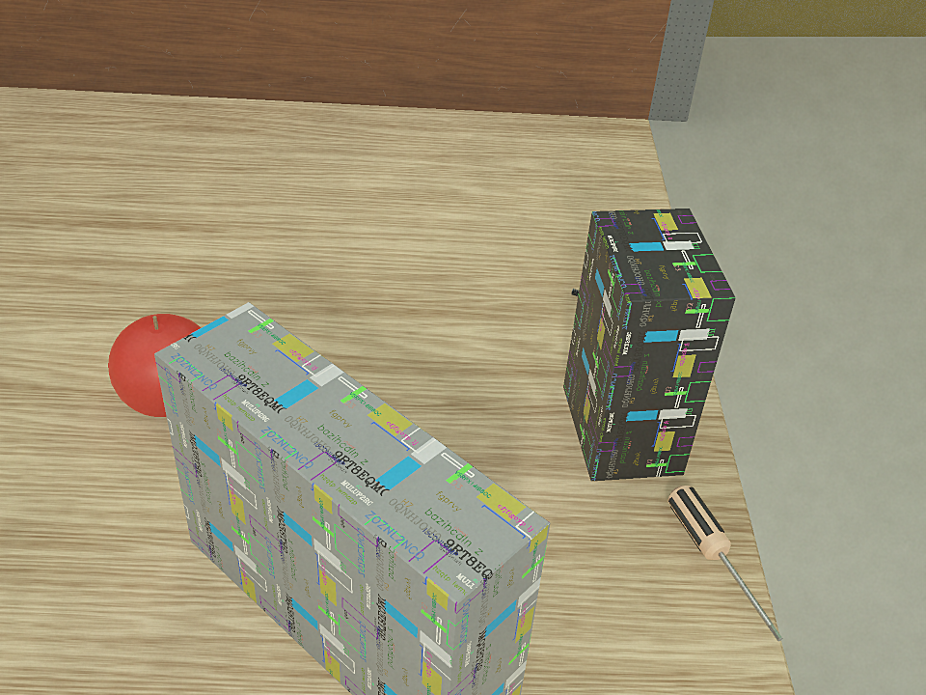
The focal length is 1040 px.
Which is nearest the camera out of the box near x=348, y=516 and the screwdriver near x=710, y=538? Tell me briefly.
The box, I think.

What's the camera's distance to the surface at x=641, y=442? (in cm) Round it. Answer in a sentence.
Its depth is about 68 cm.

Roughly how much farther back than the surface at x=481, y=526 is the surface at x=709, y=325? (in cm) Round it. Answer in a sentence.
The surface at x=709, y=325 is 15 cm farther back.

Between the box near x=348, y=516 and the screwdriver near x=710, y=538, how far is it? (in cm) Round it. Tell me briefly.
Somewhere around 28 cm.

Which is closer to where the photo was taken from, the surface at x=303, y=442 or the surface at x=797, y=328? Answer in a sentence.
The surface at x=303, y=442 is closest.

How far is the surface at x=481, y=526 located from the surface at x=709, y=325? (in cm) Round it. Tell me briefly.
Just about 23 cm.

The surface at x=240, y=510 is how far from the surface at x=834, y=369? (in cm) Round it. Answer in a sentence.
That's roughly 171 cm.

which is deeper the surface at x=834, y=369 or the surface at x=240, y=510
Answer in a sentence.
The farther one is the surface at x=834, y=369.

